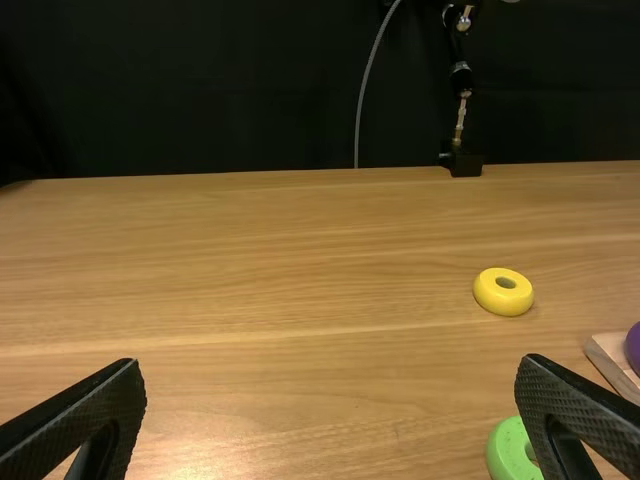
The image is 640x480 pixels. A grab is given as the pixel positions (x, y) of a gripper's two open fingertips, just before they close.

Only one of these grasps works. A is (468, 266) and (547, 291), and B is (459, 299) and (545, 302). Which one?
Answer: B

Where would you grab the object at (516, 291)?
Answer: [[460, 285], [544, 311]]

